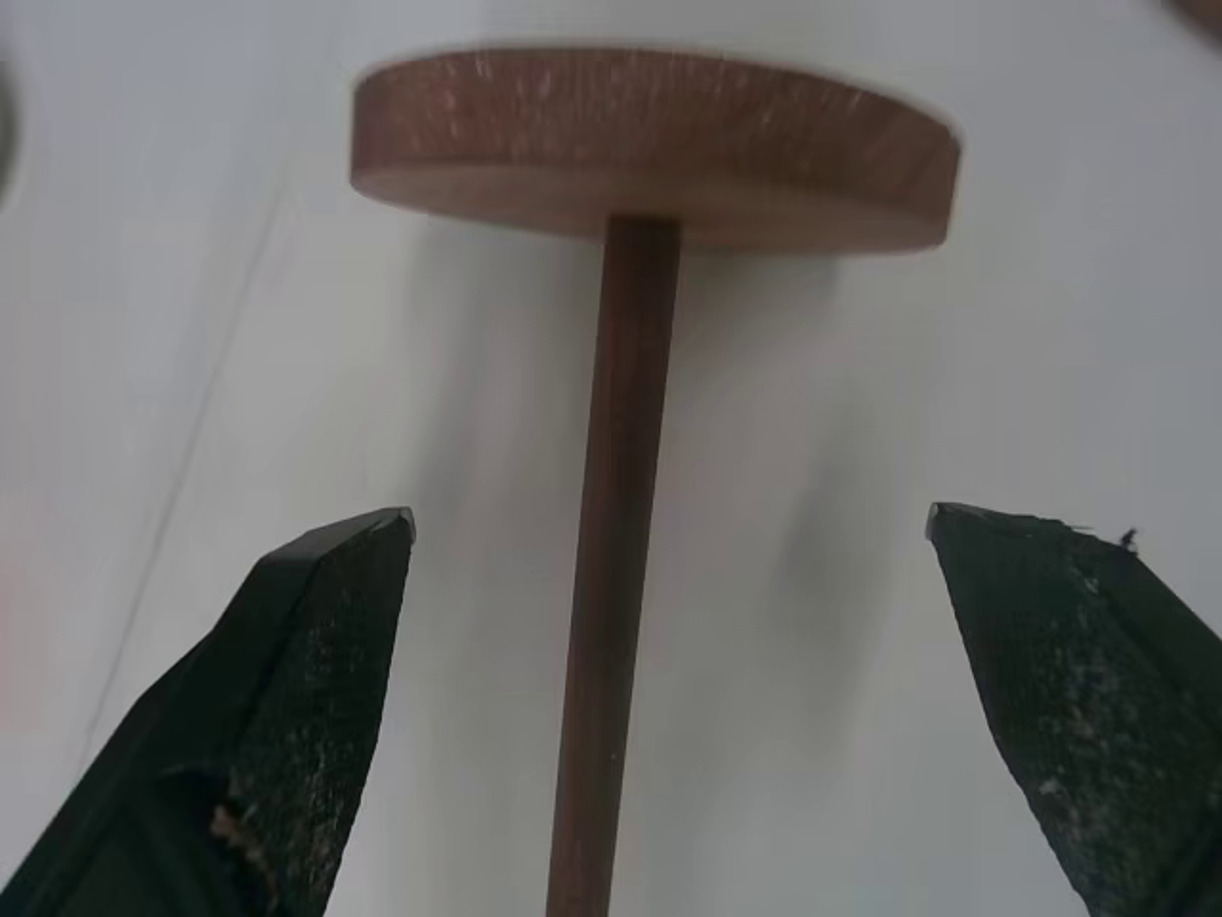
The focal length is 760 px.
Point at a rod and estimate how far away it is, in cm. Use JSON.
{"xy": [611, 575], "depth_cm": 12.2}
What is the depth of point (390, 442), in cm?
17.8
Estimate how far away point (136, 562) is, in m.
0.199
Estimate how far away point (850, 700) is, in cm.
14.9
